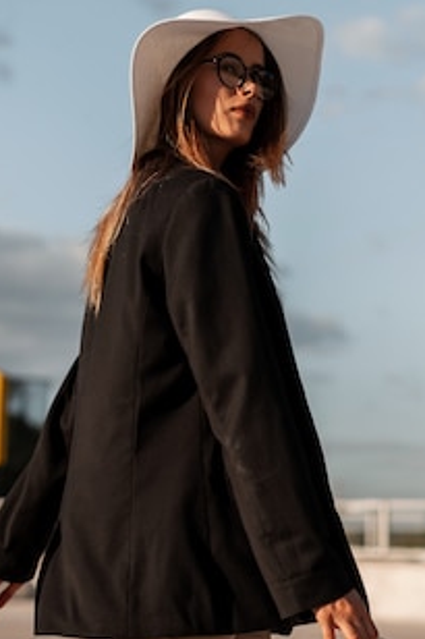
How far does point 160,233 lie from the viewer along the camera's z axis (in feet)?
9.96

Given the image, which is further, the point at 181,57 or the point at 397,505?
the point at 397,505

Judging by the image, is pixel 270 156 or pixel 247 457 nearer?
pixel 247 457

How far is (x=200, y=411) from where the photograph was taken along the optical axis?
3.00 m

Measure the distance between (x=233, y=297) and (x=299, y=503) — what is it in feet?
1.23

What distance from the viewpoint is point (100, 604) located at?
2.96 meters

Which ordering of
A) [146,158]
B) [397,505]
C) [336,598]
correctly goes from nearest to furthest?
[336,598] < [146,158] < [397,505]

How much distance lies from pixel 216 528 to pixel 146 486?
0.14m

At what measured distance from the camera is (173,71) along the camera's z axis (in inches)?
131

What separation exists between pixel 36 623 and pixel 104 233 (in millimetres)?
754

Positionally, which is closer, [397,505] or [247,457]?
[247,457]

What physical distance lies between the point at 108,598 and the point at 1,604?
662 millimetres

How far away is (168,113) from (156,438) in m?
0.72

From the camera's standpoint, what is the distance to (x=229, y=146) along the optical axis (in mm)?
3381

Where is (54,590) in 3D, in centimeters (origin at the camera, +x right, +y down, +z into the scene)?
(-29, 49, 307)

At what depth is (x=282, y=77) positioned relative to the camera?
135 inches

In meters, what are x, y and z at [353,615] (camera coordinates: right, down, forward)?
(0.24, 0.50, 2.83)

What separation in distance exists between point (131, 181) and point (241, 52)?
353 millimetres

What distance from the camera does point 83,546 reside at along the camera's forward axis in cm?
301

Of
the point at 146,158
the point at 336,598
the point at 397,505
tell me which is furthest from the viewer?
the point at 397,505

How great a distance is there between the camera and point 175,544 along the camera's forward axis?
2919 mm

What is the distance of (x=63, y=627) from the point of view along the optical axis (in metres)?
3.01

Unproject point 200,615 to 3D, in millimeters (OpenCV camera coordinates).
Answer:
(-21, 509, 2905)
